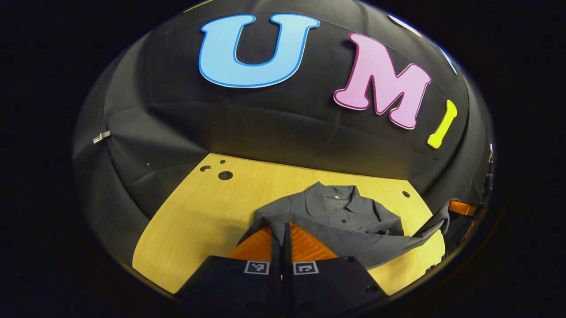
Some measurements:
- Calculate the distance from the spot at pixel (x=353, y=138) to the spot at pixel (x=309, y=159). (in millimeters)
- ~192 mm
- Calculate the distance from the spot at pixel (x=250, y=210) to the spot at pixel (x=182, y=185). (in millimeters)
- ~266 mm
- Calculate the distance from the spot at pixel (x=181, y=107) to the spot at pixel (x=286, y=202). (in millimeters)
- ~518 mm
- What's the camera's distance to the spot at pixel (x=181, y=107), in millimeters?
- ~371 mm
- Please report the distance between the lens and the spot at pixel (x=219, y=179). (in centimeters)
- ~46.5 cm
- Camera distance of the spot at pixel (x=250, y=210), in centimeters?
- ~36.9 cm
